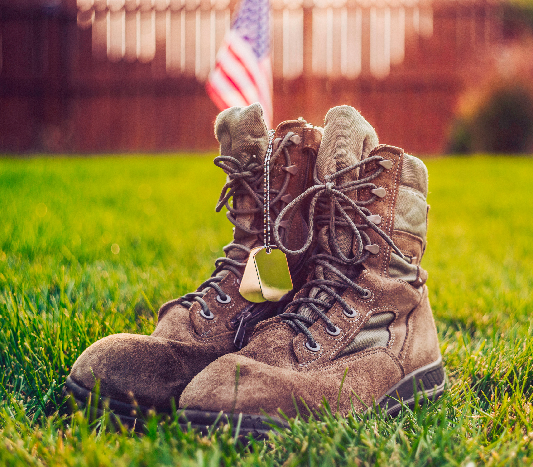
(1) how far away is the dog tag chain at x=266, y=256 from the boot tongue at x=332, y=160
In cm, please. Roughly is fine. Digits only.
Solution: 10
(2) width of the pair of combat boots, in cm? Roughly is fine. Digits only.
Solution: 27
(3) In the real world, how wide is the dog tag chain, in cm? Roughly is fine. Digits only.
Solution: 3
(4) What's the camera depth reading for the dog tag chain, in cm? Roughly is fine. Digits only.
Solution: 58
